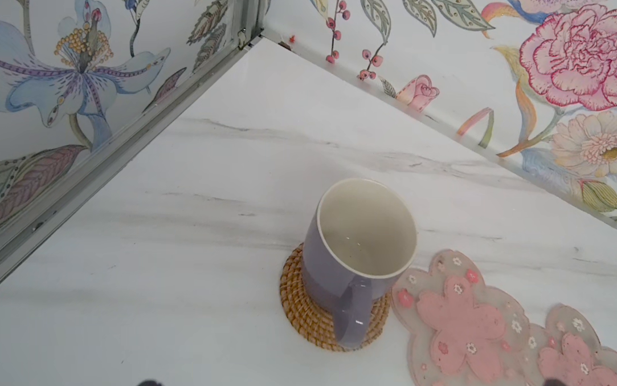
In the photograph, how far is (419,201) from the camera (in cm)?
45.5

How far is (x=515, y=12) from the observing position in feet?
1.467

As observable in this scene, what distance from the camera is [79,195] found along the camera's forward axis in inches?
15.55

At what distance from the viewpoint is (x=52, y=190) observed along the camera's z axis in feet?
1.389

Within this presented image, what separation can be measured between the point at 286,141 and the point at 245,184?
0.079m

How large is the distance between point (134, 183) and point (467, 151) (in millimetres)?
420

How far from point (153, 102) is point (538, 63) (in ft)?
1.636

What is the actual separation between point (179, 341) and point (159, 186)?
14.2cm

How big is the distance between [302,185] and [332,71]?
9.26 inches

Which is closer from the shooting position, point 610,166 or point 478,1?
point 478,1

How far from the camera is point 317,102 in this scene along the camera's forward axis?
0.511 m

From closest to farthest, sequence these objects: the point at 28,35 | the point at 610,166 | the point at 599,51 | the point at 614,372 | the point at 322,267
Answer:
the point at 322,267 → the point at 28,35 → the point at 614,372 → the point at 599,51 → the point at 610,166

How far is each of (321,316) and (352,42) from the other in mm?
386

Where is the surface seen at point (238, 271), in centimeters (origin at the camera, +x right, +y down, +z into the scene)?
(-6.1, 6.5, 35.8)

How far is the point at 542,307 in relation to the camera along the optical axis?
407 mm

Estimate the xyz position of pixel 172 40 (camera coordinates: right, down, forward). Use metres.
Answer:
(-0.162, -0.174, 0.487)

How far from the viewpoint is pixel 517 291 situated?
41.2cm

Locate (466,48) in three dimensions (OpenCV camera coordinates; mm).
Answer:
(217, -184, 499)

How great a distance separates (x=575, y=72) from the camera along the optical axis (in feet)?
1.504

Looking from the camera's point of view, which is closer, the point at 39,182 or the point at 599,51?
the point at 39,182

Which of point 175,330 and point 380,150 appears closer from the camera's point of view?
point 175,330

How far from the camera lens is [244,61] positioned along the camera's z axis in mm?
520

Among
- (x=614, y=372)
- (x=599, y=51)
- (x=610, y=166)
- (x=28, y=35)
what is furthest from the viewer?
(x=610, y=166)
